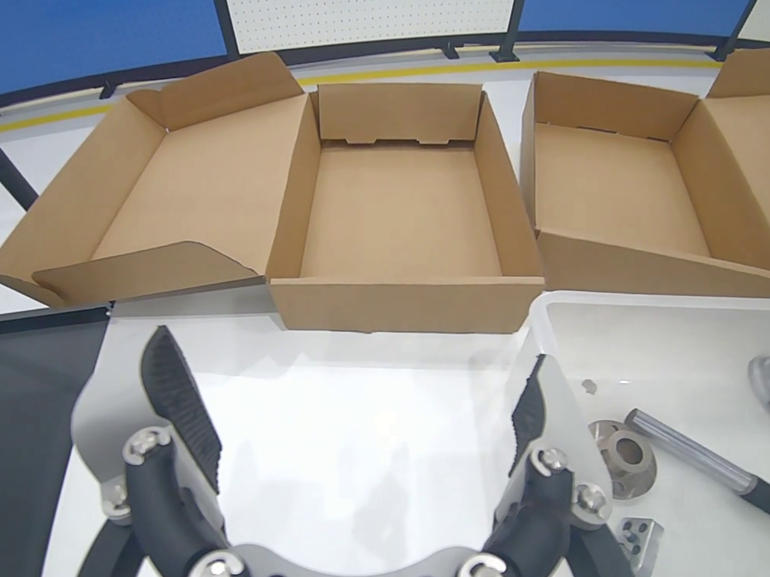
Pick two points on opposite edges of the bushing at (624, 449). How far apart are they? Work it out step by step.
Actual span ≈ 5.4 cm
Endpoints: (614, 420), (641, 495)
Span in pixels = sqrt((641 - 614)^2 + (495 - 420)^2) = 80 px
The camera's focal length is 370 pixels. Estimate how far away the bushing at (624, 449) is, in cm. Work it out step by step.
Distance from the camera = focal length * actual span / span in pixels = 370 * 5.4 / 80 = 25.0 cm
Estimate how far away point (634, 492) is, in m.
0.244
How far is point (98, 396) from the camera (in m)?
0.084
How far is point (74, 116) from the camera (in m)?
1.432
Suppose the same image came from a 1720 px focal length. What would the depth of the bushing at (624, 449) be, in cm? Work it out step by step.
Distance from the camera = focal length * actual span / span in pixels = 1720 * 5.4 / 80 = 116.1 cm
